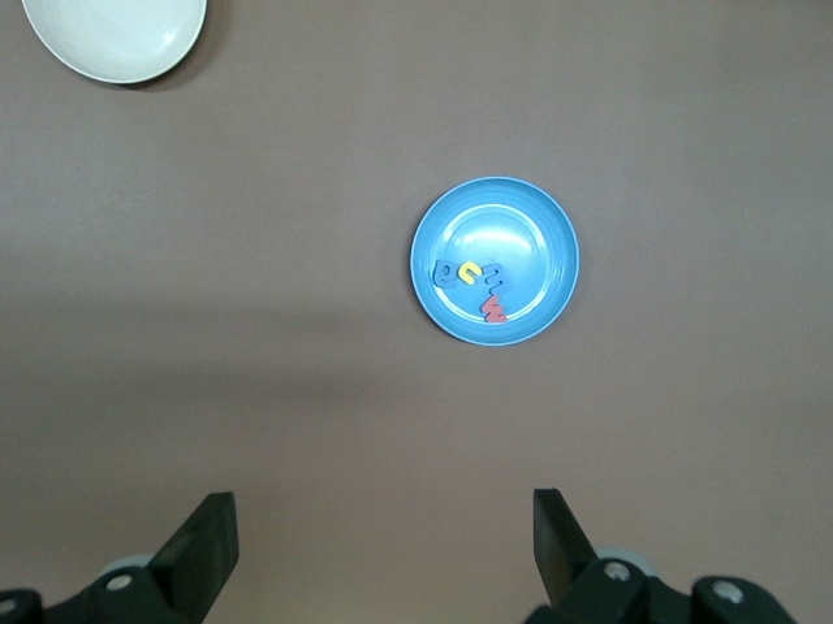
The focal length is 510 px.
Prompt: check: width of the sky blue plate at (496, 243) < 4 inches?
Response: no

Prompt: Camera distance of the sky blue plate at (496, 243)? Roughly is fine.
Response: about 24 inches

